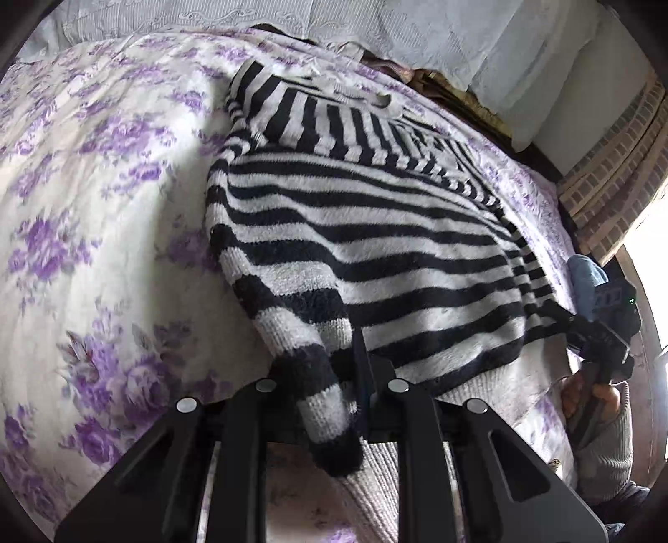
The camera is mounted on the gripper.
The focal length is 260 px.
The distance from the camera to the black-and-white striped knit sweater at pixel (359,234) is 16.1 centimeters.
Of pixel (454,166) and pixel (170,109), the one in front from the camera's view is pixel (170,109).
The camera is separated from pixel (509,345) by 14.0 centimeters.
For pixel (407,248) versus pixel (419,143), closer to the camera is pixel (407,248).
Looking through the camera, pixel (185,162) is about 14.1 centimeters away.
Relative to the camera, pixel (146,156) sits at a depth of 11.6 centimeters.
The straight-line distance between pixel (454,166) and the black-and-white striped knit sweater at pixel (359,234) is 25.0 centimeters.
